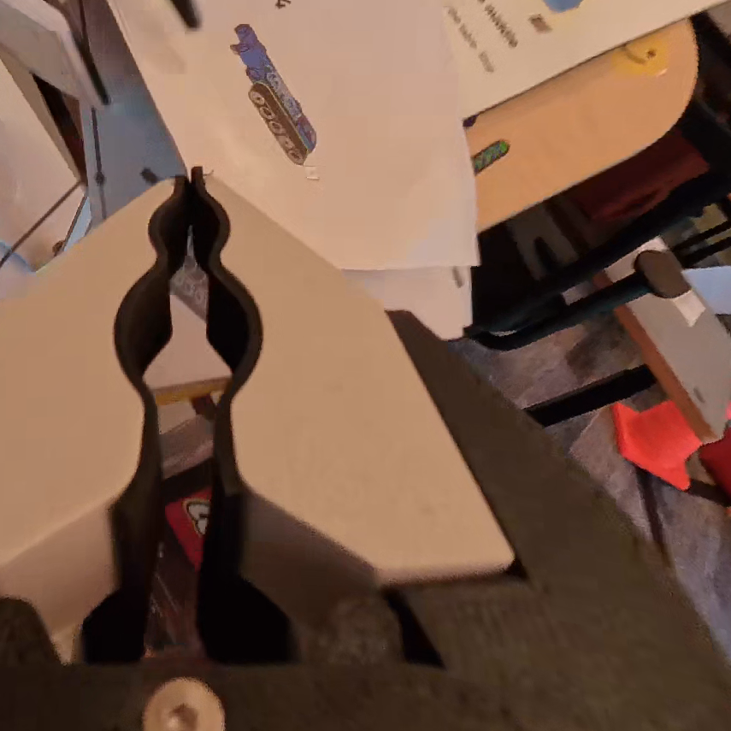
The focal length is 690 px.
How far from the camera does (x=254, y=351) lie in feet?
0.29

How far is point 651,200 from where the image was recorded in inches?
60.59

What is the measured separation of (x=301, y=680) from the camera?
57mm

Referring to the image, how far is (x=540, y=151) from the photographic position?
277mm

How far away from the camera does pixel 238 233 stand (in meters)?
0.11

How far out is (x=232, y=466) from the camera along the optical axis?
0.245ft

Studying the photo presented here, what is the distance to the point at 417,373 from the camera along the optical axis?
0.09 meters

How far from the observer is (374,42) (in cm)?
22.4

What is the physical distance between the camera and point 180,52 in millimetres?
181

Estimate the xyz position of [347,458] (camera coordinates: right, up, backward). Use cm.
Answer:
(-0.3, -0.9, -7.9)
